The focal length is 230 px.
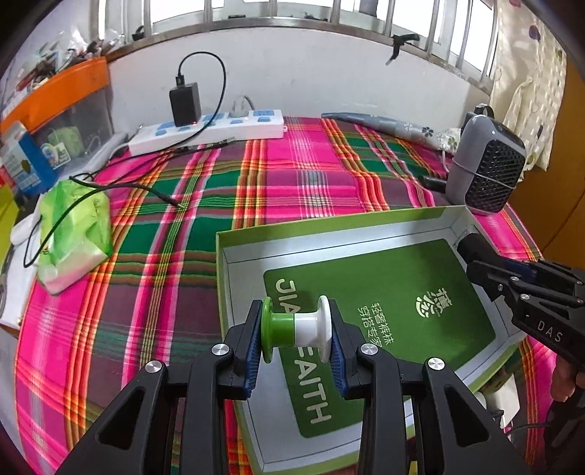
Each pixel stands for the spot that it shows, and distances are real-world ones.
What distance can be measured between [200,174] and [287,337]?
218mm

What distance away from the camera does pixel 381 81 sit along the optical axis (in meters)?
0.414

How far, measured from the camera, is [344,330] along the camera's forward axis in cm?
8.9

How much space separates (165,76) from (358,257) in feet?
1.748

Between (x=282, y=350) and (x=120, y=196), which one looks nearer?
(x=282, y=350)

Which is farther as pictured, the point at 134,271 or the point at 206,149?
the point at 206,149

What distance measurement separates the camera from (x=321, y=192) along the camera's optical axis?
22.6 cm

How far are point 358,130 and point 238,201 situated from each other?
0.283m

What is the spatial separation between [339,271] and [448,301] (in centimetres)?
10.1

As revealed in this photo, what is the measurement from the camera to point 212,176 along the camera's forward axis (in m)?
0.236

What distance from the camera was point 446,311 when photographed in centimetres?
14.7

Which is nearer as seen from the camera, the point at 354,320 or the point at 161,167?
the point at 354,320

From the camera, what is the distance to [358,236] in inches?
6.86

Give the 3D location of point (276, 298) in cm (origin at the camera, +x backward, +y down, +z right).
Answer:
(-15.0, 3.4, -1.0)

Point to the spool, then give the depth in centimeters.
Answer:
(296, 330), 9.9 centimeters

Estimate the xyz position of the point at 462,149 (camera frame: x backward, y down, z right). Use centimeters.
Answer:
(-18.7, -11.5, 19.8)

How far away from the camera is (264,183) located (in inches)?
8.82

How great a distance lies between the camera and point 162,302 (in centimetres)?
14.2
